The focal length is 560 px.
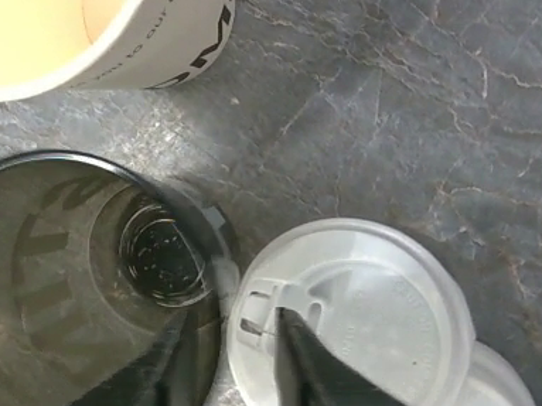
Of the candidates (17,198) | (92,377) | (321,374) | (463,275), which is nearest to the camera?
(321,374)

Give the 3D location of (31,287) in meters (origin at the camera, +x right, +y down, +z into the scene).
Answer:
(-0.085, 0.030, 0.190)

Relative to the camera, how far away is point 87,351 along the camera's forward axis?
0.197 meters

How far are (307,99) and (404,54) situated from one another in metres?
0.038

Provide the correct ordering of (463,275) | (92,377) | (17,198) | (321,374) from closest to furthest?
1. (321,374)
2. (17,198)
3. (92,377)
4. (463,275)

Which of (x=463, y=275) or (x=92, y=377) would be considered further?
(x=463, y=275)

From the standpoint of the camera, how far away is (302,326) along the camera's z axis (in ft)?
0.417

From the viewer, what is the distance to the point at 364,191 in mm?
217

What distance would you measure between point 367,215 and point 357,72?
0.178 ft

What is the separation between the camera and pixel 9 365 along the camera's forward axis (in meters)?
0.169

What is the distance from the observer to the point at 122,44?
0.398ft

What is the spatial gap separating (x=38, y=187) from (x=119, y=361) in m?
0.076

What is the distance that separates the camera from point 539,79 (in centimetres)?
20.4

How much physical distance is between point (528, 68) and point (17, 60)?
0.171m

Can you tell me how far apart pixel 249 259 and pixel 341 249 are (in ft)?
0.145

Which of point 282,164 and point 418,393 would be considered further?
point 282,164

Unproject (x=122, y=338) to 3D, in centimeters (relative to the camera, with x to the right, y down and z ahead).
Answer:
(-5.9, 5.4, 21.4)

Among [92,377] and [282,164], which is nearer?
[92,377]

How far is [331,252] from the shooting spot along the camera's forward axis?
200mm

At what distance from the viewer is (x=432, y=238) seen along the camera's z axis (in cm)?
21.5

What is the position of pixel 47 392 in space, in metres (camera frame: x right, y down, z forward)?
(-0.072, 0.061, 0.171)

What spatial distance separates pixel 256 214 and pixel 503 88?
102mm

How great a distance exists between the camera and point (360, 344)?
19.6 centimetres
